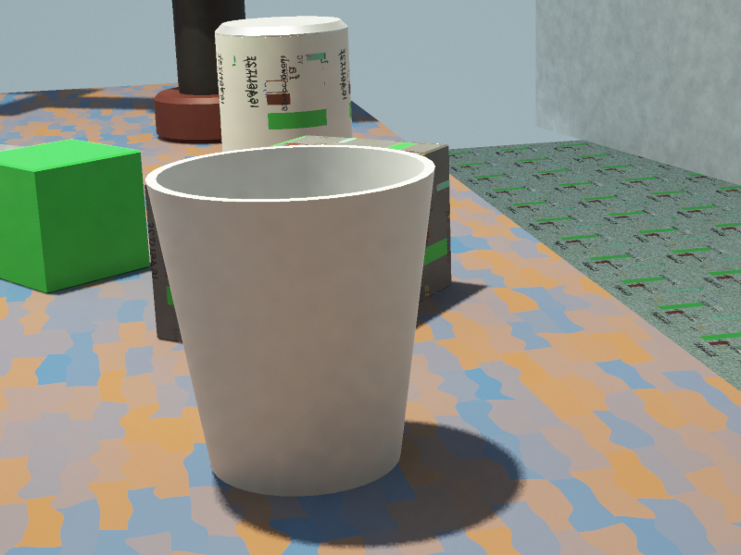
<question>Farther one, the cube seen at (70, 215) or the cup seen at (296, 306)?</question>
<answer>The cube is further.</answer>
<question>From the camera, how far is pixel (13, 538)?</question>
<answer>Looks like 0.378 metres.</answer>
<question>distance from camera to pixel (432, 219)?</question>
<answer>I'd say 0.588 metres.</answer>
<question>How far is pixel (303, 269) from me, looking through this camera?</question>
<answer>I'd estimate 0.369 metres.</answer>
<question>I'm checking: pixel (199, 186) further than 0.2 metres from the camera? Yes or no?</question>
<answer>Yes.</answer>
